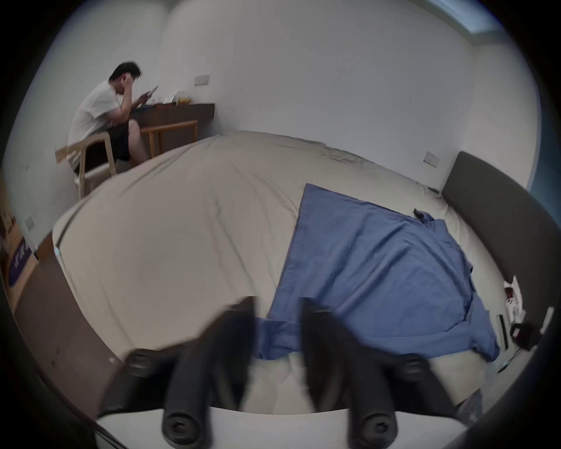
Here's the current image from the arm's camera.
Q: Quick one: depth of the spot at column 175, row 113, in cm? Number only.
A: 85.0
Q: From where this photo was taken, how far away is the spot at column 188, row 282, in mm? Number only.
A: 218
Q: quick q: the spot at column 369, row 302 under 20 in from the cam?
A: yes
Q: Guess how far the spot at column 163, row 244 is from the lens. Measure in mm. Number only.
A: 261
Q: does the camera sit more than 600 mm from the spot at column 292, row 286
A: no
